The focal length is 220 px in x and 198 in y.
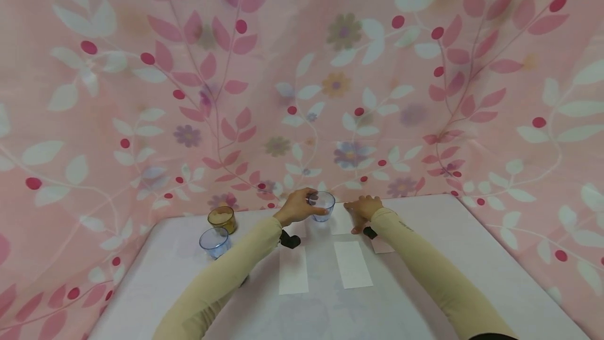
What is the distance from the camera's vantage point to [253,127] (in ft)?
1.766

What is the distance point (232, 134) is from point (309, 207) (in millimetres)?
269

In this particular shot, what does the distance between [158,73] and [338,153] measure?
47.1cm

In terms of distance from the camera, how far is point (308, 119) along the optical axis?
1.888 ft

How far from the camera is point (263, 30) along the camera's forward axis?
0.415 m

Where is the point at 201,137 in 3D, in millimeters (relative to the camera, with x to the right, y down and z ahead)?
(-263, -93, 566)

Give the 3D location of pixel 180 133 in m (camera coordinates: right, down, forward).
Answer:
(-0.318, -0.105, 0.569)

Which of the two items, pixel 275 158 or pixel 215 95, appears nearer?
pixel 215 95

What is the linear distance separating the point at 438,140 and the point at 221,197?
685mm

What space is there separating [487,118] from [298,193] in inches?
20.03

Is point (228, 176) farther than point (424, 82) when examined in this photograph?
Yes

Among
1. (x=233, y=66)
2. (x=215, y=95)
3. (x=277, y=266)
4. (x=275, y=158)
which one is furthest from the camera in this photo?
(x=275, y=158)

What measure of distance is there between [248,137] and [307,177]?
0.232m

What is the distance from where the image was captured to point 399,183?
716 mm

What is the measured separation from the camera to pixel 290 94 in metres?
0.519

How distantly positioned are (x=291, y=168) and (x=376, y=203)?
26.3cm

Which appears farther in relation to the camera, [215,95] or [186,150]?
[186,150]

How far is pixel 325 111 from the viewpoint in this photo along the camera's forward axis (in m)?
0.566

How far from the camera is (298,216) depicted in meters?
0.493

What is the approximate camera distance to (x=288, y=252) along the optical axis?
602 millimetres

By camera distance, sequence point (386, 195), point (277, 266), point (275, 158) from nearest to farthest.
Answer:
1. point (277, 266)
2. point (275, 158)
3. point (386, 195)

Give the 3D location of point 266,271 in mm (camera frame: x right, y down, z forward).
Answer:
(-97, 285, 563)

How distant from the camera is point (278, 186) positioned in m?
0.699
